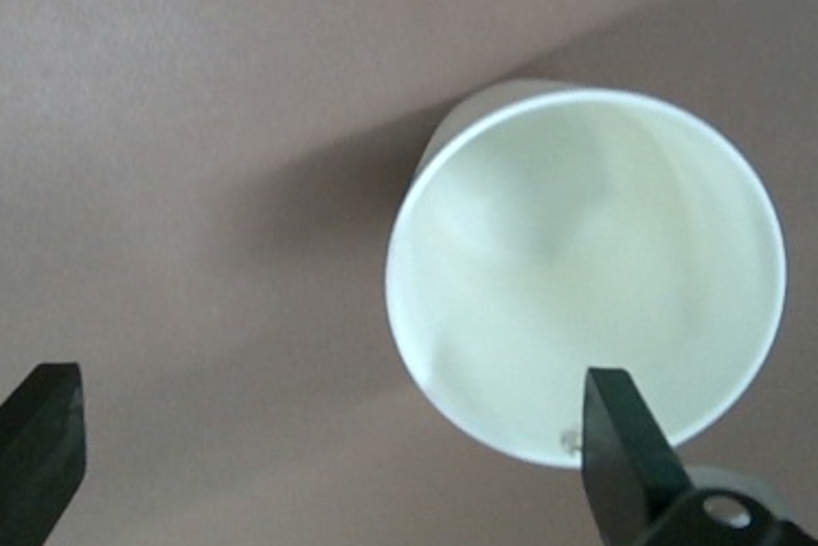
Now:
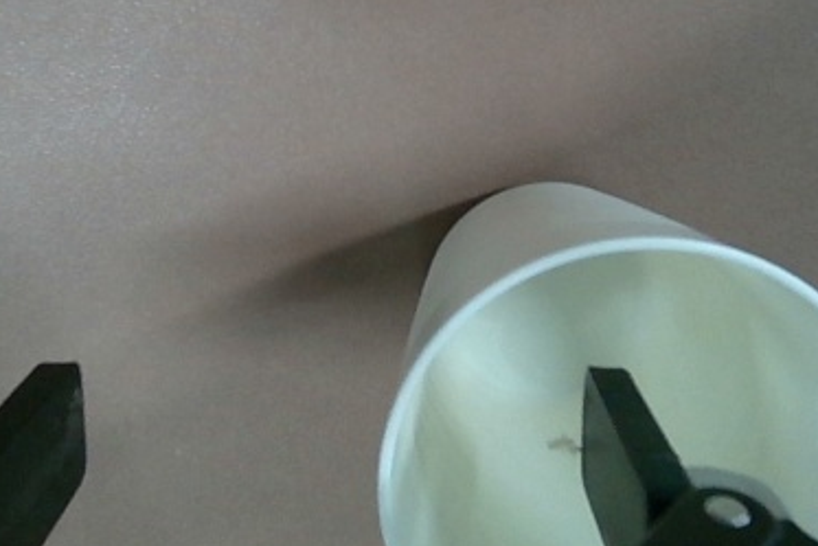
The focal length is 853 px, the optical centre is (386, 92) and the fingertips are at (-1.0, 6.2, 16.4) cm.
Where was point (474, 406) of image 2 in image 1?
[461, 262]
